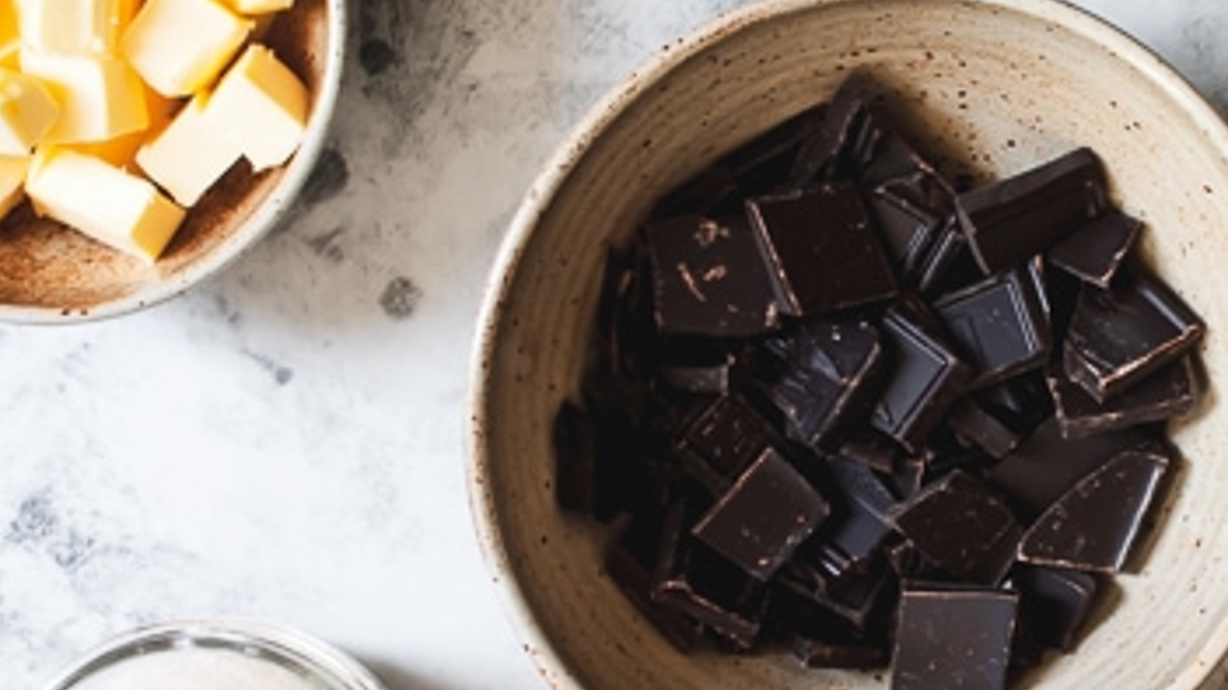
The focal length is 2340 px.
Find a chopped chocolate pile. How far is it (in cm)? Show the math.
Pixel: (879, 408)
Opposite edges: (558, 422), (1194, 394)
Size in the image = √((1194 − 558)² + (422 − 394)²) = 637 px
True size ≈ 12.5 cm
Distance = focal length × true size / size in the image = 2340 × 12.5 / 637 = 45.9 cm
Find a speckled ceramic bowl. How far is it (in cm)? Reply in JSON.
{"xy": [991, 127], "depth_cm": 47.6}
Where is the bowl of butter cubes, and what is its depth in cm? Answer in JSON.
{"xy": [50, 19], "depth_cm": 45.6}
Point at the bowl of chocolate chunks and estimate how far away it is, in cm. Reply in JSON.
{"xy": [893, 408], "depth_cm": 46.1}
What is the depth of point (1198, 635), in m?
0.454
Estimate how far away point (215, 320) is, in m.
0.494
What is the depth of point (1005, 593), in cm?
45.0
